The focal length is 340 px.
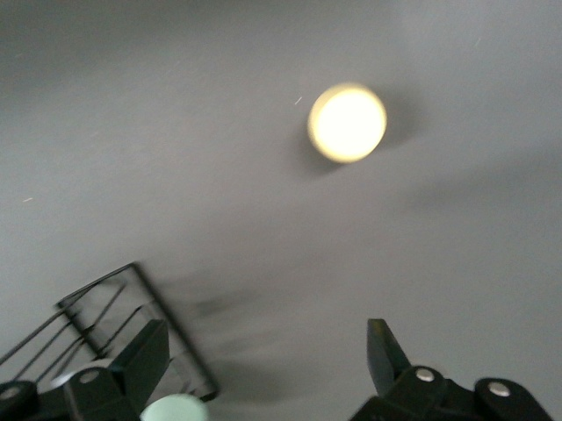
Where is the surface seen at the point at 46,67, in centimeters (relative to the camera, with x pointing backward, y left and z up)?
(-37.4, 26.3, 16.0)

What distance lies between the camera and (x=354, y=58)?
1.139 ft

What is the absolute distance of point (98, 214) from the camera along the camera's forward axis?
42.1 centimetres

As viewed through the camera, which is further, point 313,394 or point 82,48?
point 313,394

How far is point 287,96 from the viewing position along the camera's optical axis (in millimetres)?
363

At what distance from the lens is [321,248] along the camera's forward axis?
412 mm

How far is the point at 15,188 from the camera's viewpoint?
1.375 ft

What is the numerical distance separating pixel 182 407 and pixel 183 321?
0.345 feet

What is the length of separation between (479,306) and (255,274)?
282mm

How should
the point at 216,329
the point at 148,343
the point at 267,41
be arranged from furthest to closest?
1. the point at 216,329
2. the point at 267,41
3. the point at 148,343

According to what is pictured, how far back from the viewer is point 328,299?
0.43 m

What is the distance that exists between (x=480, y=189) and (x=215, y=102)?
31.0 centimetres

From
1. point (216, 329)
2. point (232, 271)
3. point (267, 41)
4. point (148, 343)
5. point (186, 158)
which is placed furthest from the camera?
point (216, 329)

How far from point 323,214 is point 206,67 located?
0.679 feet

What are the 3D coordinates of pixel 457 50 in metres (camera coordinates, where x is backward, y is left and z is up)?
(-0.337, -0.175, 0.162)

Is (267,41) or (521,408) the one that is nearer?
(521,408)

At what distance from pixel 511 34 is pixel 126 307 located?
546mm

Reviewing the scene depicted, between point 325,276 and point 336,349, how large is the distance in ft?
0.36

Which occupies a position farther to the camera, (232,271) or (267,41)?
(232,271)

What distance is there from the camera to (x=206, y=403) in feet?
1.63

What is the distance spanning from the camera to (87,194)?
1.360 feet

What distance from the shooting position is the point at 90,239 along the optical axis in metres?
0.43

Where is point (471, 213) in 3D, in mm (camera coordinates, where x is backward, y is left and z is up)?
(-385, -214, -2)
